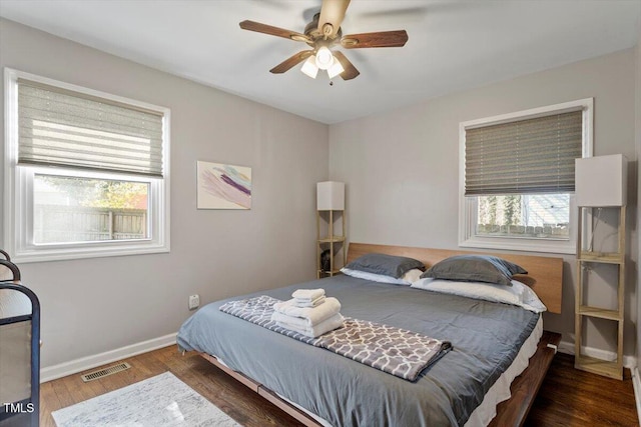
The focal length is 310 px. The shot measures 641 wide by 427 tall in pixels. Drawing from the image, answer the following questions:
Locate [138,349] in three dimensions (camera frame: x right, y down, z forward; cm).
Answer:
(-162, 122, 279)

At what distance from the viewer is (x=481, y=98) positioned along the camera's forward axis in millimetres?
3250

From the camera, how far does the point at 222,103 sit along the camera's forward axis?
339cm

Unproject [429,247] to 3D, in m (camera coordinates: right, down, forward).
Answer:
(1.26, 0.40, 3.62)

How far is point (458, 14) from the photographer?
2.09m

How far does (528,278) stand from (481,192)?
94 cm

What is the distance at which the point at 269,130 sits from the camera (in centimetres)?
387

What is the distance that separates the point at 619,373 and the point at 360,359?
2287 mm

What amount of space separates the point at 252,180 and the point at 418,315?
93.0 inches

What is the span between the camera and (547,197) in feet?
9.71

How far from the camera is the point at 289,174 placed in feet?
13.6

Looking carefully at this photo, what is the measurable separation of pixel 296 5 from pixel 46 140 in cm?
209

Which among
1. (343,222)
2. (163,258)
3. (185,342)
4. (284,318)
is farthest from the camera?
(343,222)

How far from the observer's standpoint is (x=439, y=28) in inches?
88.7

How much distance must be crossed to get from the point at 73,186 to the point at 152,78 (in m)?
1.17

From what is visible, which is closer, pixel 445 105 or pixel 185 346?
pixel 185 346

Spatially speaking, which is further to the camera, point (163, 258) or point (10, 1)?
point (163, 258)

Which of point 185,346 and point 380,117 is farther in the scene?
point 380,117

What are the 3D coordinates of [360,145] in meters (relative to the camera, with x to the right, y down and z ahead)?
(0.55, -0.94, 4.30)

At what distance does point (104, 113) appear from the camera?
2.62 m

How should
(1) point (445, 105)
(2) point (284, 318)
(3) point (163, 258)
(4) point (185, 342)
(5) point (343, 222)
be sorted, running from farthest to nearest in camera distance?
(5) point (343, 222) → (1) point (445, 105) → (3) point (163, 258) → (4) point (185, 342) → (2) point (284, 318)

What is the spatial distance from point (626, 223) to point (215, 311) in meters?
3.33

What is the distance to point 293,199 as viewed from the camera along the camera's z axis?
4.19 metres
